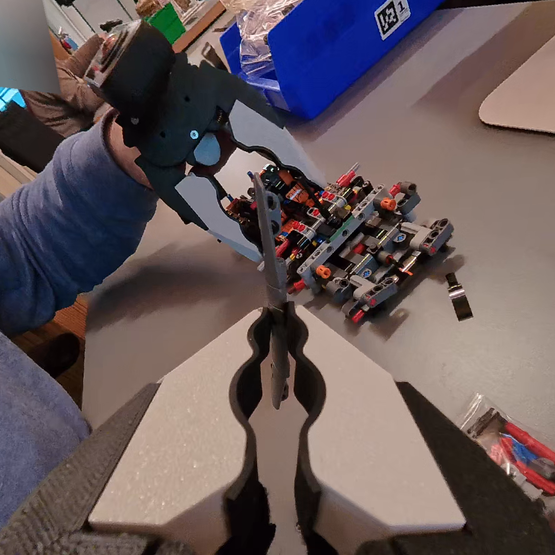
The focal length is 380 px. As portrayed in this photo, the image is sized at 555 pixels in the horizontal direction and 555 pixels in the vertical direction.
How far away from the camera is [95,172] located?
37.6 centimetres

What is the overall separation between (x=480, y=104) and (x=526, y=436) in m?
0.28

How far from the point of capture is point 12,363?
1.086 feet

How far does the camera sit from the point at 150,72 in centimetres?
22.9

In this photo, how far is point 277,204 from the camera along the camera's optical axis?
5.17 inches

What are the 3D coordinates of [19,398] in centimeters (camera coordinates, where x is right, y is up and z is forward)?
(-21.0, -10.1, 30.1)

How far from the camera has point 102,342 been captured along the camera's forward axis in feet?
1.48

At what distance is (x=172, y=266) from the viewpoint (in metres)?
0.48

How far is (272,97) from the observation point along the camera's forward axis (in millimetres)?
526

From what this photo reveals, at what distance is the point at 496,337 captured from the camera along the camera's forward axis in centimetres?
19.7

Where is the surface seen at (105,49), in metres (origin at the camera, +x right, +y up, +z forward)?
(-0.093, 0.118, 0.235)

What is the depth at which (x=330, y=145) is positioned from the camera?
0.45 meters

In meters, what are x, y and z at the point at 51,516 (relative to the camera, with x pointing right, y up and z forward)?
(-0.038, -0.040, 0.058)
